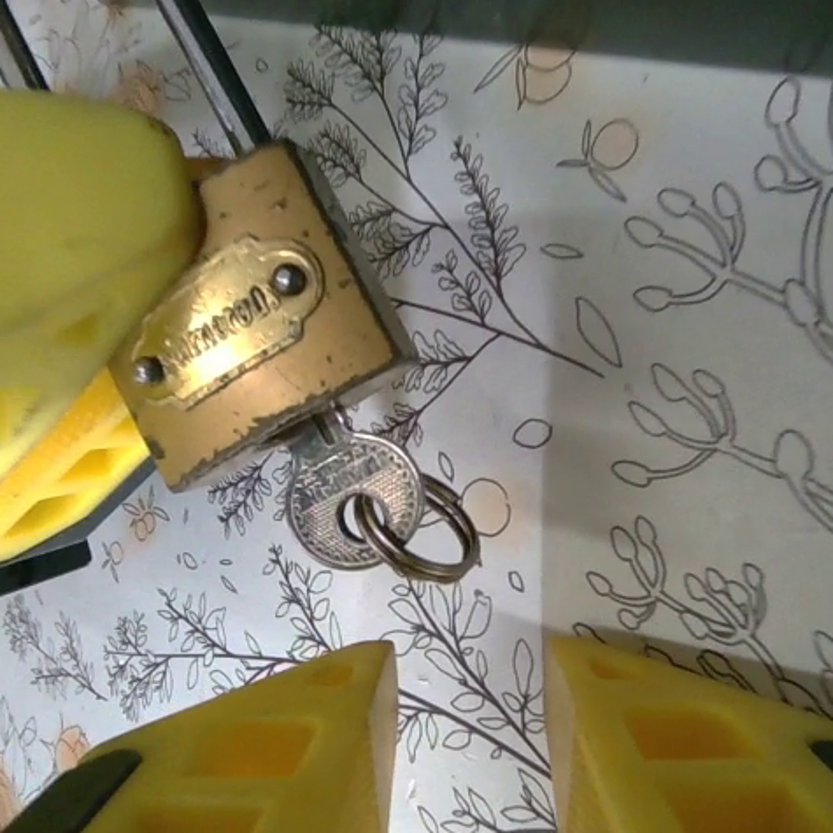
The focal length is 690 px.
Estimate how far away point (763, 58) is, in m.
0.083
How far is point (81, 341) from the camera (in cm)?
6.5
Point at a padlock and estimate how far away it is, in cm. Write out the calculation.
Position in the image: (279, 328)
Opposite edges: (115, 374), (359, 247)
Apparent size = sqrt((359 - 115)**2 + (374 - 247)**2) = 275 px
Physical size ~ 2.8 cm
Depth = focal length * physical size / apparent size = 690 * 2.8 / 275 = 7.0 cm
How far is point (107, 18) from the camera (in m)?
0.178
